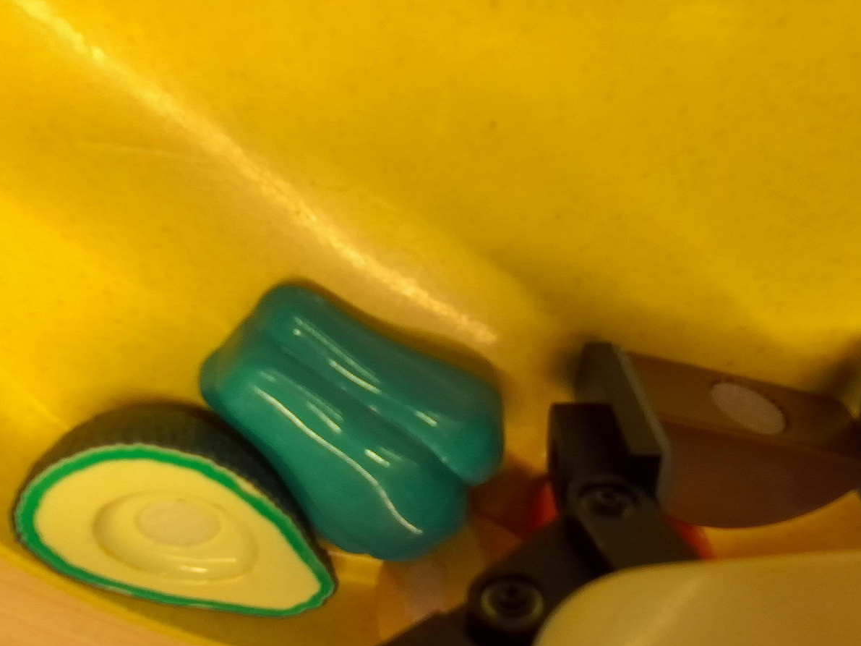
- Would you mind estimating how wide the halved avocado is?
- 5.0 cm
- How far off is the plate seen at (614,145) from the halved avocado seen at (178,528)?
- 10.7 cm
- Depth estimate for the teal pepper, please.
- 13.9 cm
